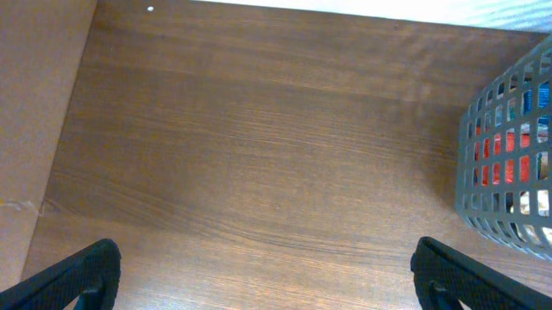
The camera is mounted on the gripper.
The depth at the spot at pixel <216, 223> is 18.0 inches.
The depth at the spot at pixel <335, 116> is 18.6 inches.
The depth at the spot at pixel <352, 151> is 18.1 inches.
The depth at the spot at pixel <54, 169> is 19.3 inches.
The depth at the spot at pixel <486, 39> is 18.8 inches.
The depth at the spot at pixel <167, 284> is 17.5 inches.
The depth of the spot at pixel <90, 86> is 20.1 inches.
